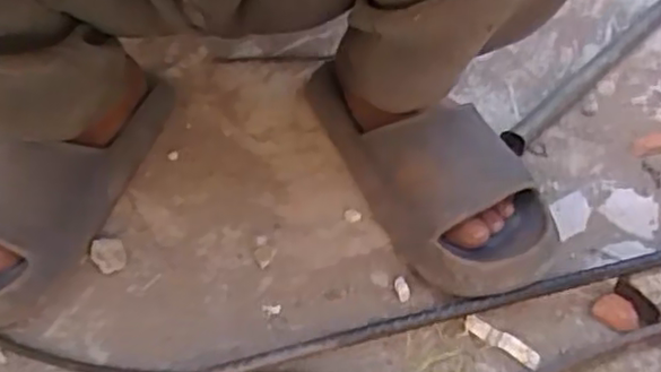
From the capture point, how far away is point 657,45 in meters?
0.741

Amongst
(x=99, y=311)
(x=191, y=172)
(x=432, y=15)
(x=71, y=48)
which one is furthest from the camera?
(x=191, y=172)

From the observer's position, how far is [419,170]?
567 millimetres

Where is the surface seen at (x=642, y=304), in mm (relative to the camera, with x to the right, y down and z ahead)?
(225, 85, 547)

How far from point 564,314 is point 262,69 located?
367mm

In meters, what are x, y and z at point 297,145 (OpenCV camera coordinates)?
(-0.031, -0.038, 0.665)

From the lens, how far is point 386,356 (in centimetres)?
52.6

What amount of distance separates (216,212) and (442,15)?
0.970 feet

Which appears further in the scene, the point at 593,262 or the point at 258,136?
the point at 258,136

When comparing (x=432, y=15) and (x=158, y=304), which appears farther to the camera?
(x=158, y=304)

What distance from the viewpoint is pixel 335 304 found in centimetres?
55.2

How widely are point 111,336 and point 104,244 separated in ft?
0.252

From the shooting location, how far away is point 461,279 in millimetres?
525

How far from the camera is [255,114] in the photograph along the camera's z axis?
0.690m

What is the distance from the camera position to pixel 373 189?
0.595 metres

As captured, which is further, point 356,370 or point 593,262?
point 593,262

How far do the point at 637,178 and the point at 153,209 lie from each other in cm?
41.7

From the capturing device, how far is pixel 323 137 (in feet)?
2.190

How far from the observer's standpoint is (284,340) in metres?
0.529

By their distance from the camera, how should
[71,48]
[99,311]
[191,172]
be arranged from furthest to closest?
[191,172] → [99,311] → [71,48]

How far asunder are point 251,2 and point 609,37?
42.4cm

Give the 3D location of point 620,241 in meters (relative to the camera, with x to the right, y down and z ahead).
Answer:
(0.230, 0.043, 0.597)

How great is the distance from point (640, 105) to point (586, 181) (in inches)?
4.63
